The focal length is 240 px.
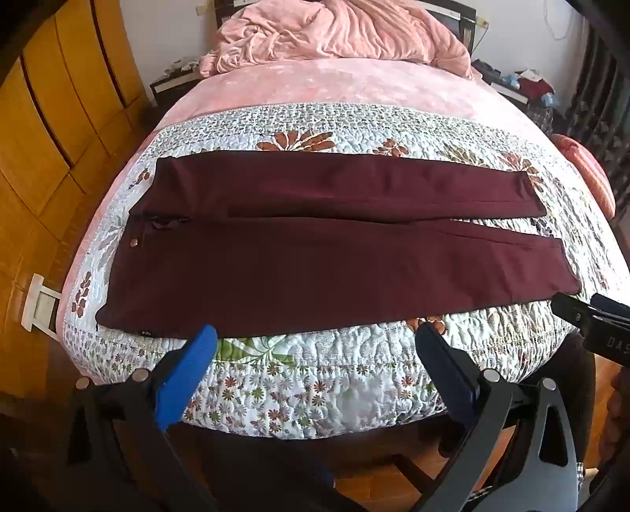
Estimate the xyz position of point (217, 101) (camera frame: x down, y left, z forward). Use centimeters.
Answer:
(-54.3, 34.2, 65.2)

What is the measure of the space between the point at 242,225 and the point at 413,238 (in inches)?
9.76

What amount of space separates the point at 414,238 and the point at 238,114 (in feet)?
1.848

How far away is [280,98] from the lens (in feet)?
2.003

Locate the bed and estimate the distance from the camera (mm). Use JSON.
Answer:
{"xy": [315, 378], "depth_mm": 245}

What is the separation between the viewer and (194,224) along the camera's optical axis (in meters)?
0.342

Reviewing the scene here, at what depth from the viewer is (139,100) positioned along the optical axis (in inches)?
52.00

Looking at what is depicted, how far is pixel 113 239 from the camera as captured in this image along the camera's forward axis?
35.8 cm

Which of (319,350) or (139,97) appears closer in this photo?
(319,350)

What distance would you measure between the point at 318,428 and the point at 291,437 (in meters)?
0.033

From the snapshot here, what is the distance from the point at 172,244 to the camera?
32.9 cm

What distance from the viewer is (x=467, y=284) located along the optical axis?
29.2cm

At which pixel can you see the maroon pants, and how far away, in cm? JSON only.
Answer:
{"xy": [315, 268], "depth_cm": 30.8}

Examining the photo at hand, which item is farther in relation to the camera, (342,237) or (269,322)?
(342,237)

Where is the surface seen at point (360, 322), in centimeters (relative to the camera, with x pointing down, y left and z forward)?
(7.4, -5.1, 27.5)

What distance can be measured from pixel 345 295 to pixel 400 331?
3.18 inches

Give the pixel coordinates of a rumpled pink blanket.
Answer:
(335, 31)

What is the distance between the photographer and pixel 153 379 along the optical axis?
0.211 feet

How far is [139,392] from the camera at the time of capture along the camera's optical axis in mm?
56

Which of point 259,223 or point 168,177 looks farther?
point 168,177
